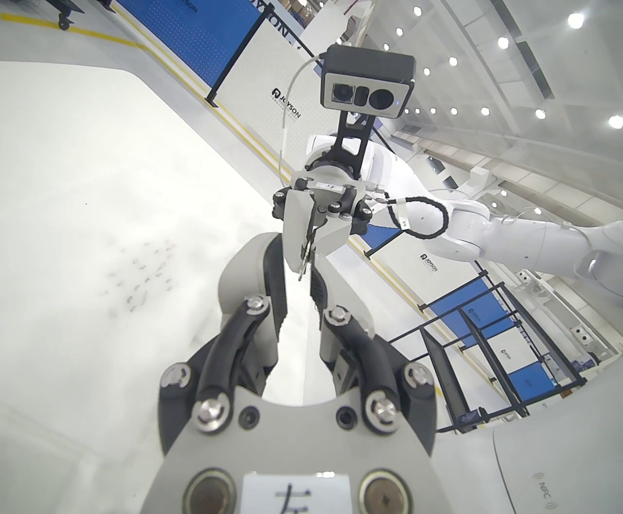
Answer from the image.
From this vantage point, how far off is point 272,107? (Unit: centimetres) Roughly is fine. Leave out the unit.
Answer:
259
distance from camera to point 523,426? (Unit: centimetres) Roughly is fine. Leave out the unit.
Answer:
30
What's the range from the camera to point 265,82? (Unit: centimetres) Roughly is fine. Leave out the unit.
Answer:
244
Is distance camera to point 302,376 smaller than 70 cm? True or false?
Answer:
true
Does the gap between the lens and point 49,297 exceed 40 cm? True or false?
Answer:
false
